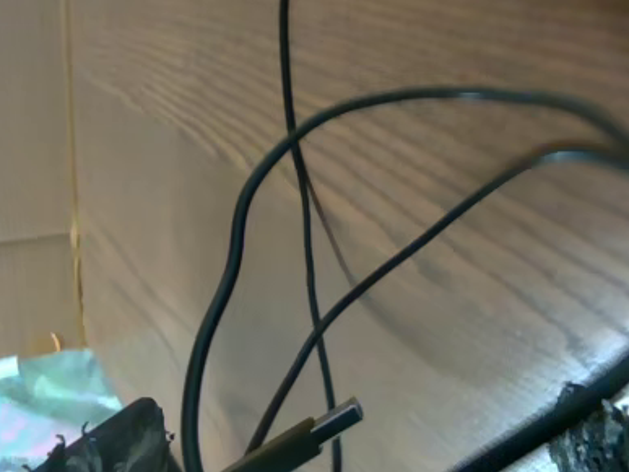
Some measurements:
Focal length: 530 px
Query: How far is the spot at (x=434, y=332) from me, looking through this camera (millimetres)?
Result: 259mm
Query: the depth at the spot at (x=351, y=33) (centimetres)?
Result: 28.1cm
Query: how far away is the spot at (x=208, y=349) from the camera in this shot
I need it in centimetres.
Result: 48.5cm
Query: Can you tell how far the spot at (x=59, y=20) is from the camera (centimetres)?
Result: 72.7cm
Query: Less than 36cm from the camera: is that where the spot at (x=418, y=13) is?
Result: yes
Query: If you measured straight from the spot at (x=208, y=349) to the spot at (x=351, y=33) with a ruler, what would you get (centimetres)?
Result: 31.5cm
